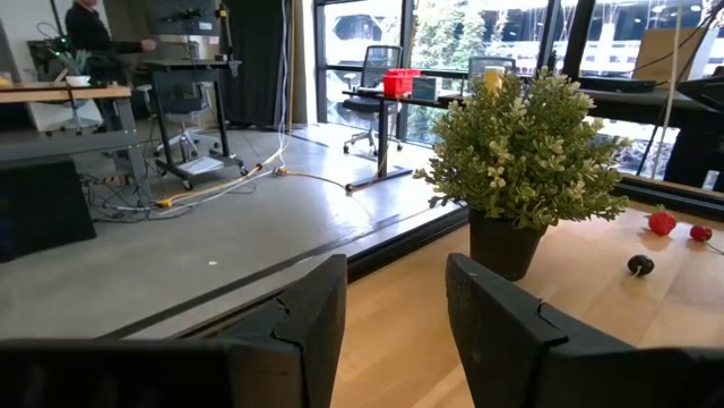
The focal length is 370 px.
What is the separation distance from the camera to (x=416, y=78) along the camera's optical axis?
222.5cm

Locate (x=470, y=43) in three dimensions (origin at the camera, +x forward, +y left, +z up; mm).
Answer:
(3048, -874, 1369)

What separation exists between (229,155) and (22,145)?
131.4 centimetres

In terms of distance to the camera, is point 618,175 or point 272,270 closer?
point 618,175

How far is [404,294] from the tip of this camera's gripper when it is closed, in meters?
0.28

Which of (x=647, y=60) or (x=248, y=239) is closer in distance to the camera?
(x=647, y=60)

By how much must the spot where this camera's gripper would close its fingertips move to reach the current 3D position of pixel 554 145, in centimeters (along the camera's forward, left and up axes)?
(18.6, -14.4, 6.9)

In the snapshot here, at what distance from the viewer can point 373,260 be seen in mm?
419

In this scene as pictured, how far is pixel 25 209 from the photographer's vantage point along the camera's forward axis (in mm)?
1682

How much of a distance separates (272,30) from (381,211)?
2.16 metres

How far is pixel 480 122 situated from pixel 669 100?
2.310 ft

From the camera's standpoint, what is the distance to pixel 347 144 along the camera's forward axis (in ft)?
11.03

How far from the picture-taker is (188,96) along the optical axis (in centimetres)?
264.6

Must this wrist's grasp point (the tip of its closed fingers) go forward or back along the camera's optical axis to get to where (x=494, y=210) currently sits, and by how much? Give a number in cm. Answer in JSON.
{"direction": "forward", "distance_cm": 22.4}

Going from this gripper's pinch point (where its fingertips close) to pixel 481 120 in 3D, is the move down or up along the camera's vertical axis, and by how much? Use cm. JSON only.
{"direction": "up", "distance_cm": 9.9}

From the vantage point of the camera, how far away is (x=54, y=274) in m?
1.62

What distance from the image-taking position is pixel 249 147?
335.1 centimetres

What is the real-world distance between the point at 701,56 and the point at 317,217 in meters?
1.77

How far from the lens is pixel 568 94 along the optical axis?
1.036 ft

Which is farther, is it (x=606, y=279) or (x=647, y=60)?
(x=647, y=60)

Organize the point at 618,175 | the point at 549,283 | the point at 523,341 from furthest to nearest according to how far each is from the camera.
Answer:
the point at 549,283 → the point at 618,175 → the point at 523,341

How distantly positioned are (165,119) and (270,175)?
2.642ft

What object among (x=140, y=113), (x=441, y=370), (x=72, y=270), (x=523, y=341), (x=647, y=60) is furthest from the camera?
(x=140, y=113)

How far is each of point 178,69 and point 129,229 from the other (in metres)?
1.10

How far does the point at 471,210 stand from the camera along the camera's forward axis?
0.39 meters

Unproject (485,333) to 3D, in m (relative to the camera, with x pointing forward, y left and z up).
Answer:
(0.078, -0.026, -0.027)

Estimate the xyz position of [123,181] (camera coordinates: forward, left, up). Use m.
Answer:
(2.528, 1.682, 0.178)
